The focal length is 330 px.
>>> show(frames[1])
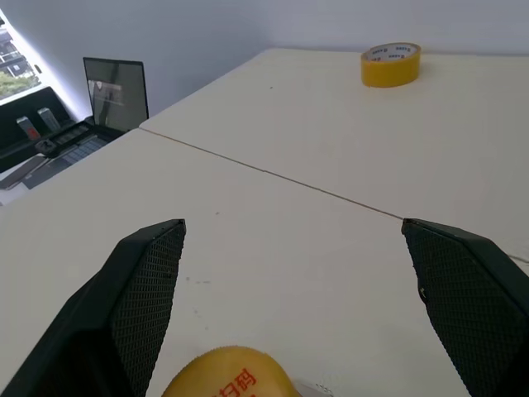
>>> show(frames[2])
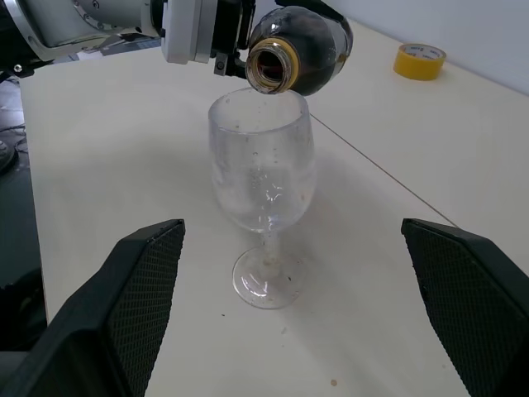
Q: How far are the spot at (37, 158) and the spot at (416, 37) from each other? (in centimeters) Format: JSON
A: {"estimate_cm": 74.1}
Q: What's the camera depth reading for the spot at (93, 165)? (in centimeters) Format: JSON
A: {"estimate_cm": 40.8}
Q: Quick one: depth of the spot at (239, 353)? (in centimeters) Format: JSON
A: {"estimate_cm": 25.2}
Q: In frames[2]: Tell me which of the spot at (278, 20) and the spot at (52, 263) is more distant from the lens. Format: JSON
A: {"estimate": "spot at (52, 263)"}
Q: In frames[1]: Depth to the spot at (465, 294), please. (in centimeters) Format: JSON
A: {"estimate_cm": 7.2}
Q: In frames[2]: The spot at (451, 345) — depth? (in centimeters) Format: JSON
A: {"estimate_cm": 7.8}
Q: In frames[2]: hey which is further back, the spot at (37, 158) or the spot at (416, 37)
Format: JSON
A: {"estimate": "spot at (416, 37)"}
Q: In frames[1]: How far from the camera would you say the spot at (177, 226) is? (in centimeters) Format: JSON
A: {"estimate_cm": 9.7}
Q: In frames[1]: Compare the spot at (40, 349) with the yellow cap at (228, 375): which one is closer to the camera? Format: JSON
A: {"estimate": "spot at (40, 349)"}
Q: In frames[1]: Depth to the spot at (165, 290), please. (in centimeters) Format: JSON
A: {"estimate_cm": 8.5}
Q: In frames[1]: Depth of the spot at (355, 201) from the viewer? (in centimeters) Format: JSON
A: {"estimate_cm": 31.3}
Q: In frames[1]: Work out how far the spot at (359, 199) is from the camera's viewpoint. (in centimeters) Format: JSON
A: {"estimate_cm": 31.5}
